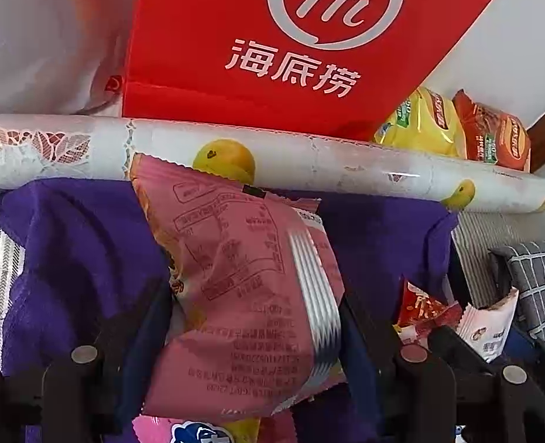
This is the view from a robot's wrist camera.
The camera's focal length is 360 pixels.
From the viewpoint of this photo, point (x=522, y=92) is 0.452 m away.
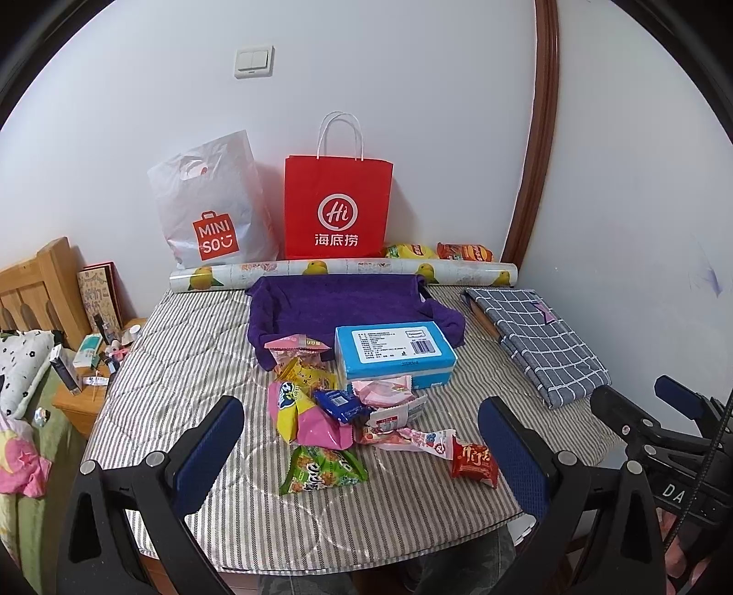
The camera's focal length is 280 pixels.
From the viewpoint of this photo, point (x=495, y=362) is 0.452 m away.
